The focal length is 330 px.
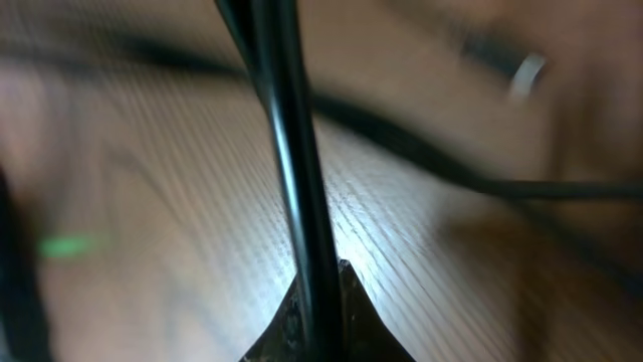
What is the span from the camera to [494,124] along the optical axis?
0.12 m

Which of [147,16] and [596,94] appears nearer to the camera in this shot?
[596,94]

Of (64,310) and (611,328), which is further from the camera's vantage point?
(64,310)

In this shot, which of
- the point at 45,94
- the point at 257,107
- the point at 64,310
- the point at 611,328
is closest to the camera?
the point at 611,328

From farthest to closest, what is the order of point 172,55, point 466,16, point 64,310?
point 64,310 > point 172,55 > point 466,16

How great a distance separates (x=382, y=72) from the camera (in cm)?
14.0

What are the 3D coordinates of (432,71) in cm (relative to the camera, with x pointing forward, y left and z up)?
(13.0, -4.6, 4.3)

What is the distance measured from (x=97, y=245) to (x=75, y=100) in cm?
12.5

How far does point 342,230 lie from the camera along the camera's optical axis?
148mm

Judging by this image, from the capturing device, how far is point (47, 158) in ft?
0.97

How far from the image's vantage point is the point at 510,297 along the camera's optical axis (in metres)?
0.12

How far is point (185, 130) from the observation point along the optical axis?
0.20 meters

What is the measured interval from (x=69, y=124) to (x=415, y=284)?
11.95 inches

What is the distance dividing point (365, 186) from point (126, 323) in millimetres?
204

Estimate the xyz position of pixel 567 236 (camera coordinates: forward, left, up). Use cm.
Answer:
(10.8, -8.3, -1.9)

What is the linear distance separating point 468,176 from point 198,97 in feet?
0.52

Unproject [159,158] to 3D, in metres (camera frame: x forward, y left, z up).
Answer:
(0.215, 0.105, 0.014)

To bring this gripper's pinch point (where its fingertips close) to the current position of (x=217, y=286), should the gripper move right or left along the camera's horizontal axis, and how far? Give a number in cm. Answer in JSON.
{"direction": "left", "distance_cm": 5.7}

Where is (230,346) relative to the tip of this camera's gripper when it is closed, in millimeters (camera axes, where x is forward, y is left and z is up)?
(85, 49, -58)

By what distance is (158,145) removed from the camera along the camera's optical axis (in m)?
0.21

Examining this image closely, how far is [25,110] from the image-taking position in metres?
0.32

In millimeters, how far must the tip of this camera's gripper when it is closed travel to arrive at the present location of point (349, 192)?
61

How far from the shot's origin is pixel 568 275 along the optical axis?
0.11m

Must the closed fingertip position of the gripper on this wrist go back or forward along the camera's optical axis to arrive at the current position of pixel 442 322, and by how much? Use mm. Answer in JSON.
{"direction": "forward", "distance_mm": 31}

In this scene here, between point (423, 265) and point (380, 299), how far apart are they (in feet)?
0.08

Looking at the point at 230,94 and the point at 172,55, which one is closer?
the point at 230,94

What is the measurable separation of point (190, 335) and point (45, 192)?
215 millimetres
